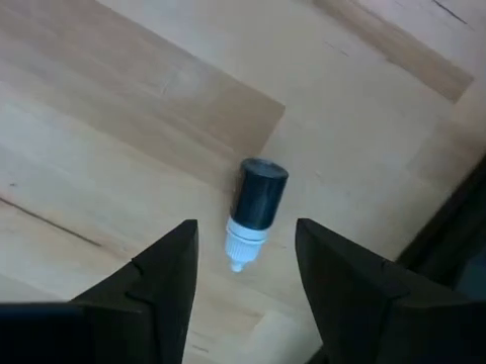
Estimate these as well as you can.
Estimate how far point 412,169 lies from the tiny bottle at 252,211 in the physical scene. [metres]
0.070
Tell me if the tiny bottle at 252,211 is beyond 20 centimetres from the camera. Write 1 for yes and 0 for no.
0
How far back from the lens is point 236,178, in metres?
0.140
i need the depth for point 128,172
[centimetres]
13.7
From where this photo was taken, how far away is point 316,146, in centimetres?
13.6
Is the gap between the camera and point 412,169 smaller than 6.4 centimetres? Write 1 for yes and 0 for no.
0
